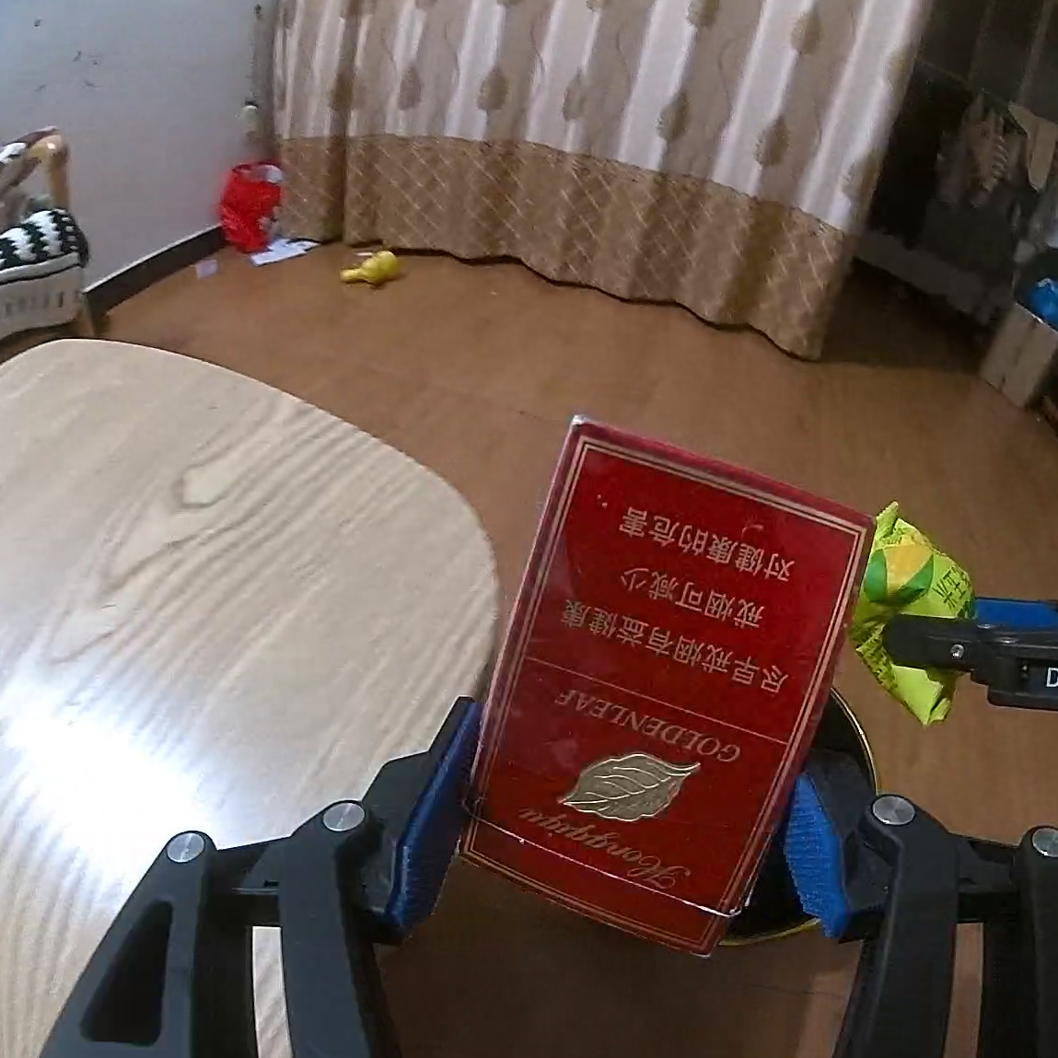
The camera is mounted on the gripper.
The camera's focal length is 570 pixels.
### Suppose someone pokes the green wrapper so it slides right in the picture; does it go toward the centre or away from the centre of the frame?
Away from the centre.

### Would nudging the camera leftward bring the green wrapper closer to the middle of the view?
No.

